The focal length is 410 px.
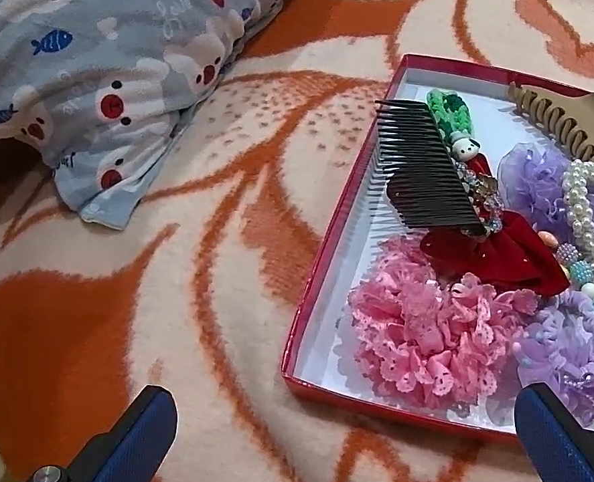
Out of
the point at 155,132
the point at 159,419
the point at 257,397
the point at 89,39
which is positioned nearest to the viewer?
the point at 159,419

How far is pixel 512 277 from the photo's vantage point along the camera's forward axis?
0.20 metres

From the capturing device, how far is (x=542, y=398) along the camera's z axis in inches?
3.54

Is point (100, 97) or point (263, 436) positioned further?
point (100, 97)

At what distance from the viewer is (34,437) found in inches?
9.19

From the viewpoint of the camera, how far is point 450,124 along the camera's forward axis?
30.4cm

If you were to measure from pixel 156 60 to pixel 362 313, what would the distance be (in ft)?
0.91

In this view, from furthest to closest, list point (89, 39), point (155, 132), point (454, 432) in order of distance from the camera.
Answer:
point (155, 132) → point (89, 39) → point (454, 432)

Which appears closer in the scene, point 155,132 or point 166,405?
point 166,405

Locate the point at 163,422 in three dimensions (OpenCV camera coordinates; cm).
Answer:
(-3.8, 4.9, 10.4)

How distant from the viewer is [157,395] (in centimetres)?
10.3

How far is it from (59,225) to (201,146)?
0.15m

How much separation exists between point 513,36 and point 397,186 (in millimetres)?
299

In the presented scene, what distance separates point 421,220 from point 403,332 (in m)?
0.06

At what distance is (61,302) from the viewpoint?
0.29 meters

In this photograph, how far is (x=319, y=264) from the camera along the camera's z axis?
237 millimetres

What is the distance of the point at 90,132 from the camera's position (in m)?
0.32

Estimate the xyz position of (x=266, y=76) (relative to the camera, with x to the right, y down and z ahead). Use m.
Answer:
(-0.034, -0.172, 0.415)

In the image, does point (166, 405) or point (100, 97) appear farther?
point (100, 97)

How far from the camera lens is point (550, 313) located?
0.603 ft

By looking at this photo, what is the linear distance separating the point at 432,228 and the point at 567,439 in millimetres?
164

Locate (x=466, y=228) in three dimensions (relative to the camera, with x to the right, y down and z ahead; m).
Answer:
(0.086, -0.007, 0.202)

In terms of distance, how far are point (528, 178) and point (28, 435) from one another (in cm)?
39.6
